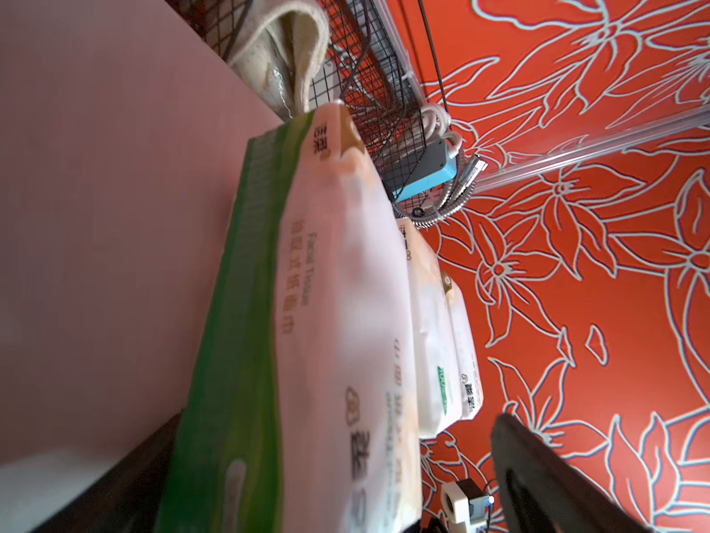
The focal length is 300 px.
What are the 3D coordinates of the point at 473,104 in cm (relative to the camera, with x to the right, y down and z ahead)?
(20.8, -27.0, 53.4)

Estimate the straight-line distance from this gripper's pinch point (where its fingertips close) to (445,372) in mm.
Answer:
124

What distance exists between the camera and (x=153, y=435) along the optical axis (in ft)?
0.266

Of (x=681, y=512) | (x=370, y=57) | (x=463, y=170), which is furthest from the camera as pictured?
(x=681, y=512)

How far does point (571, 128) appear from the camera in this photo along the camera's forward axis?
0.673 m

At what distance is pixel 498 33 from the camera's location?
0.401 metres

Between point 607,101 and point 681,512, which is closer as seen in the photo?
point 607,101

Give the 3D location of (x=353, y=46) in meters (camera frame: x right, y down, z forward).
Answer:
(-0.004, -0.255, 0.363)

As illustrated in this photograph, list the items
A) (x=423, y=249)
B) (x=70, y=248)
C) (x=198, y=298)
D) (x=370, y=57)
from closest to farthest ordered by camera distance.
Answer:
(x=70, y=248) → (x=198, y=298) → (x=423, y=249) → (x=370, y=57)

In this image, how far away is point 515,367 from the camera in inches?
32.58

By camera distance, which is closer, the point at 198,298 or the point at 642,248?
the point at 198,298

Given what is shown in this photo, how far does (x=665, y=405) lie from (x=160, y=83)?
105.4 centimetres

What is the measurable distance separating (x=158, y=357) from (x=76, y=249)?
37 millimetres

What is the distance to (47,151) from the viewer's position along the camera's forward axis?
74 millimetres

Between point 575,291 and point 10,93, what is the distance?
0.968 metres

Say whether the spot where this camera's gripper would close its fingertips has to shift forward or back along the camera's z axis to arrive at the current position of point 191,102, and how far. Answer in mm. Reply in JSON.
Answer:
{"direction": "forward", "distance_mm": 25}

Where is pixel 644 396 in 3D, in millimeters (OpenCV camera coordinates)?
(667, 283, 736)

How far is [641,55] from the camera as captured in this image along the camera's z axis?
48.7 cm

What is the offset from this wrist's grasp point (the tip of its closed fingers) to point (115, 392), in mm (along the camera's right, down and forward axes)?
(-61, -15, -17)

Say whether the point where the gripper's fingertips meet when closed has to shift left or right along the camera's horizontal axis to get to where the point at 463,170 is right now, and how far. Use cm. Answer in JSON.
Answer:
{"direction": "right", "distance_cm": 16.3}

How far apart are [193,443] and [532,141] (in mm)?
831

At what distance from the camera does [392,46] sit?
0.346 meters

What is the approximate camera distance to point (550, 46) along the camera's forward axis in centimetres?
43.6

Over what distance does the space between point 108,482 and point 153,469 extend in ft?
0.033

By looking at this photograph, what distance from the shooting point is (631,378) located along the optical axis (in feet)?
2.443

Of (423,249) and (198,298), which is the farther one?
(423,249)

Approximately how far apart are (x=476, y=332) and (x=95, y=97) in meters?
0.916
